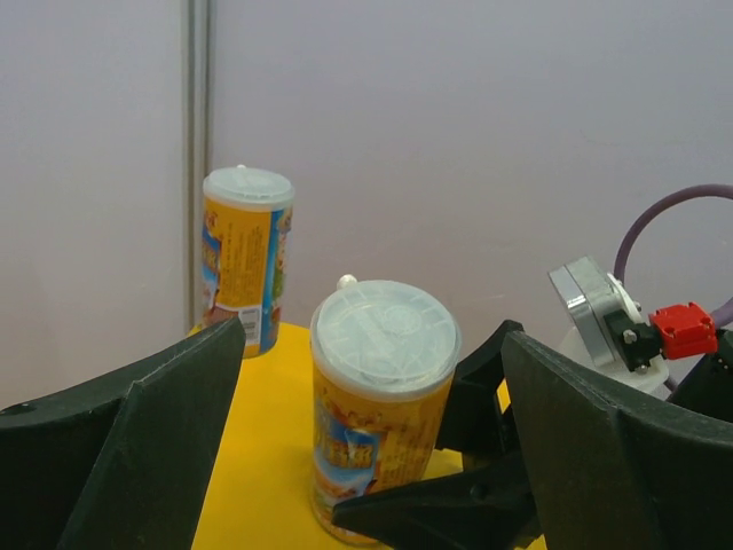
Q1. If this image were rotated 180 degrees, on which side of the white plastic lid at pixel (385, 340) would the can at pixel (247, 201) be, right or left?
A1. right

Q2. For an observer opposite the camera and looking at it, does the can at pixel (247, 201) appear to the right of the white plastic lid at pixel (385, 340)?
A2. yes

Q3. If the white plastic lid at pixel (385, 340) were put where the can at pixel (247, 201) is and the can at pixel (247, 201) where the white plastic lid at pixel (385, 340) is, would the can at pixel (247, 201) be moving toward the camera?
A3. yes

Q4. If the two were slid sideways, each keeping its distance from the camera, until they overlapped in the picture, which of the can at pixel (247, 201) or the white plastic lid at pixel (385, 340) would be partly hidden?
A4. the can

